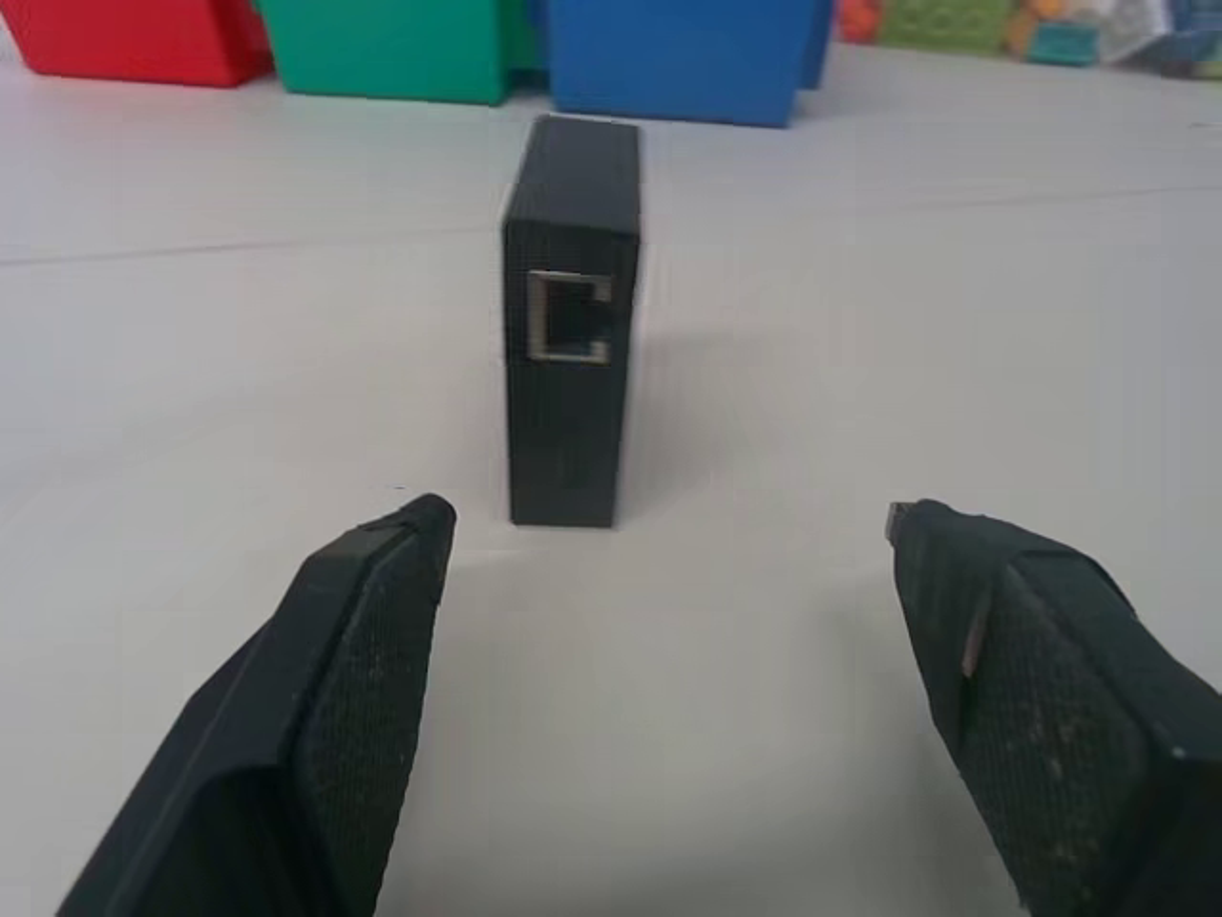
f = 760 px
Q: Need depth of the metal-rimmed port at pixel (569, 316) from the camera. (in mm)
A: 105 millimetres
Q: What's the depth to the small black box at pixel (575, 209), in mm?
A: 101 millimetres
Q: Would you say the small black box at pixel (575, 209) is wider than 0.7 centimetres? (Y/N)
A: Y
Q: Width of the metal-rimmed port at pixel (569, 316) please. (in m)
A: 0.012 metres
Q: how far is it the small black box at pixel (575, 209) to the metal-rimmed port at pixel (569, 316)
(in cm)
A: 1.4 centimetres
